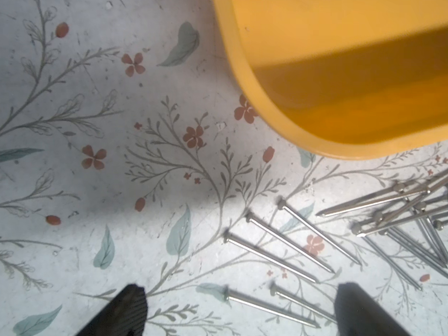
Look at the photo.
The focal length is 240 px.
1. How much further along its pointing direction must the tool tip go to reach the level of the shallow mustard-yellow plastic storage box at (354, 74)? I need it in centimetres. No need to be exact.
9 cm
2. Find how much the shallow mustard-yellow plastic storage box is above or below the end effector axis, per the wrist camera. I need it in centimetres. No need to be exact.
6 cm up
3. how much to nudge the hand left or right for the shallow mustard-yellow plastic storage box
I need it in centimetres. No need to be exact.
7 cm to the right
